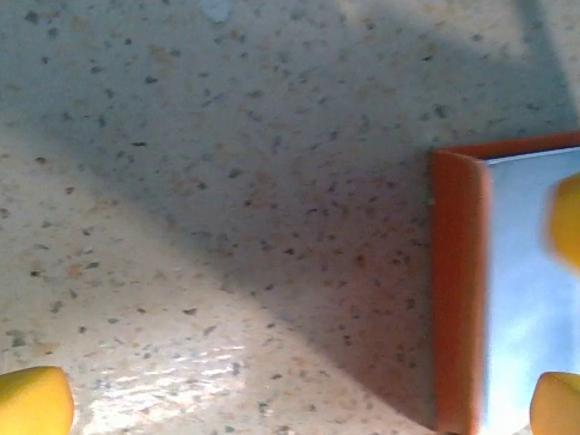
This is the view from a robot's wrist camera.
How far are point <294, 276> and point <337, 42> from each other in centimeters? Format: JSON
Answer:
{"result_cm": 6.5}
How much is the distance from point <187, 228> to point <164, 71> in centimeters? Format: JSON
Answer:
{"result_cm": 3.8}
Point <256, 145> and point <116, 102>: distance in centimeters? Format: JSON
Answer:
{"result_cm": 3.5}
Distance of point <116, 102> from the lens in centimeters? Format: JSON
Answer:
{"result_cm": 10.7}
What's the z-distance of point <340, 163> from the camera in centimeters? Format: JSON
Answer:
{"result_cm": 13.2}
